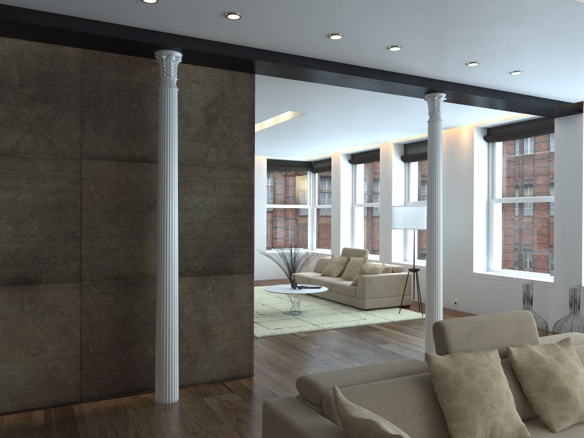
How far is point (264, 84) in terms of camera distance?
18.3 feet

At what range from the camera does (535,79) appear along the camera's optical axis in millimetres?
5317

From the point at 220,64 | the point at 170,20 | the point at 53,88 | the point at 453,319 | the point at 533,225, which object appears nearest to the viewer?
the point at 453,319

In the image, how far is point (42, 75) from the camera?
4.00 m

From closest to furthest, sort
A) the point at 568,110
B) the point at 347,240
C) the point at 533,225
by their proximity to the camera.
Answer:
the point at 568,110 < the point at 533,225 < the point at 347,240

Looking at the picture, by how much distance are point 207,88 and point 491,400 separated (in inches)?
136

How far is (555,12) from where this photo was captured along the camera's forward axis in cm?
358

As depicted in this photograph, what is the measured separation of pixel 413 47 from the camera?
4.34 m

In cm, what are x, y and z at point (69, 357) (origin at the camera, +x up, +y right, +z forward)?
(-112, -180, 410)

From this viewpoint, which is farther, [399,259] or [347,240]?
[347,240]

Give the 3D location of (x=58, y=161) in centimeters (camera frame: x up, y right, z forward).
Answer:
(46, -187, 405)

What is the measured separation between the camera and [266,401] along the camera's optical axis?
2.60 metres

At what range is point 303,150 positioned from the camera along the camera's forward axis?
11.0m

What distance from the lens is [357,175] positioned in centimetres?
1156

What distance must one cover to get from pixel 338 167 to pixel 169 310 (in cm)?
797

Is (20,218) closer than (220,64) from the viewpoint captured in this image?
Yes

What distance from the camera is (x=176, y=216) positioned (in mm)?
4212

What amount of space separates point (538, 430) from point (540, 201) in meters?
5.40

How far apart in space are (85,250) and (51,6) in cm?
184

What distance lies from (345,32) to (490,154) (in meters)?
5.06

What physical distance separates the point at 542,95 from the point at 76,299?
5513 millimetres

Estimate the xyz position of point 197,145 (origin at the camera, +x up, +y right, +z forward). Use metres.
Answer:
(0.66, -0.85, 4.58)

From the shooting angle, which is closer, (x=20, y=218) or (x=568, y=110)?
(x=20, y=218)
